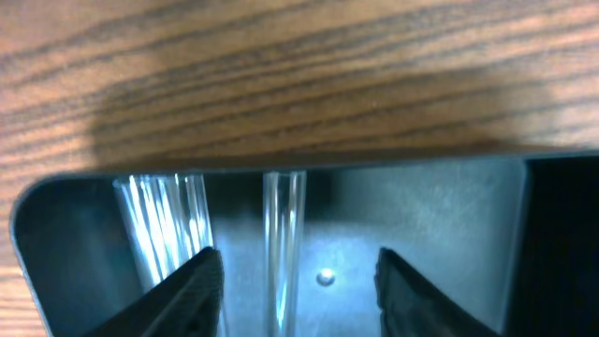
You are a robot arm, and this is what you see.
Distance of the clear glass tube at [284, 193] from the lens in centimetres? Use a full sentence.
The clear glass tube at [284, 193] has a depth from the camera of 12.9 cm.
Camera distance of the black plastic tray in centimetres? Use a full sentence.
Seen from the camera, the black plastic tray lies at a depth of 10.7 cm.
